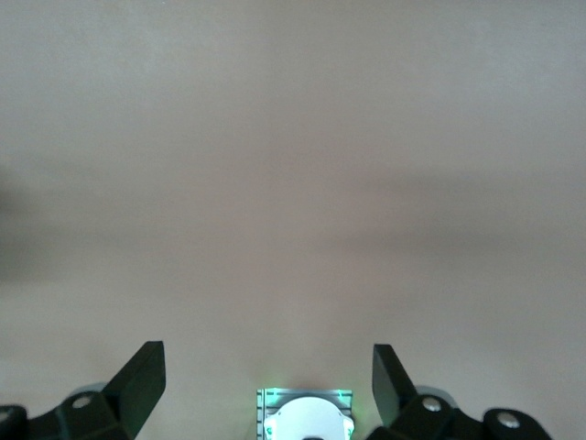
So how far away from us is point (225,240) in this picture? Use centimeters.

60.9 centimetres

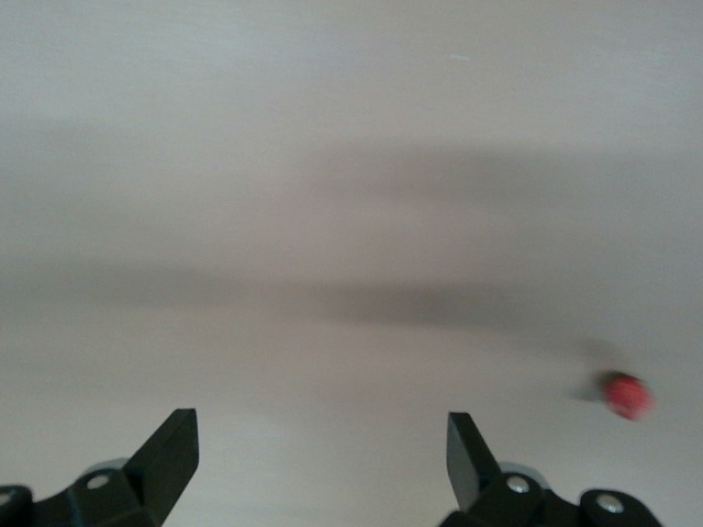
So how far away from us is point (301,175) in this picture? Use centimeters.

28.9 centimetres

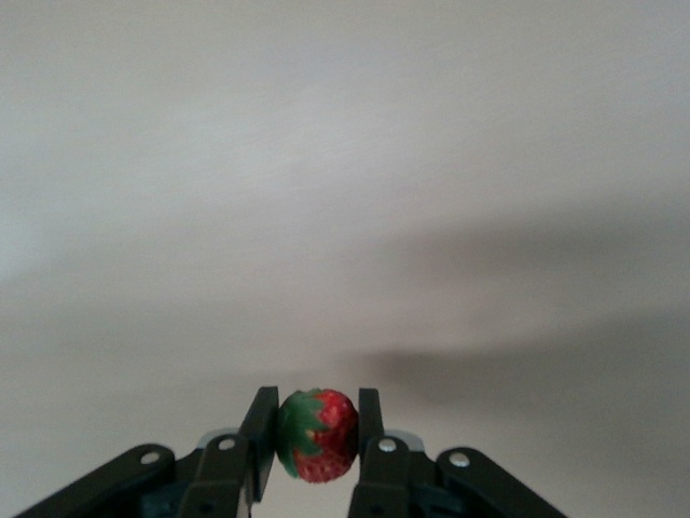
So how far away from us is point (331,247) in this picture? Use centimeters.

21.9 centimetres

